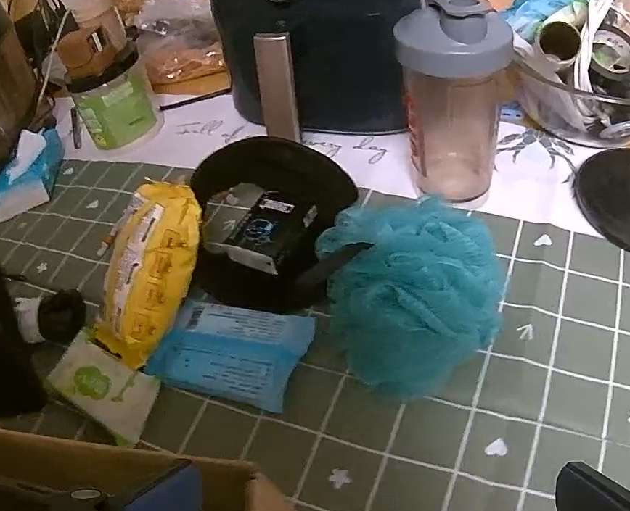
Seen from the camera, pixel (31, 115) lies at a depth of 708mm.
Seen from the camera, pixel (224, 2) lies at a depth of 508mm.
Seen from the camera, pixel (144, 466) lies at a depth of 199mm.
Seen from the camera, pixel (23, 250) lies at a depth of 569mm.
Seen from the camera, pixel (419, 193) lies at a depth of 507mm.
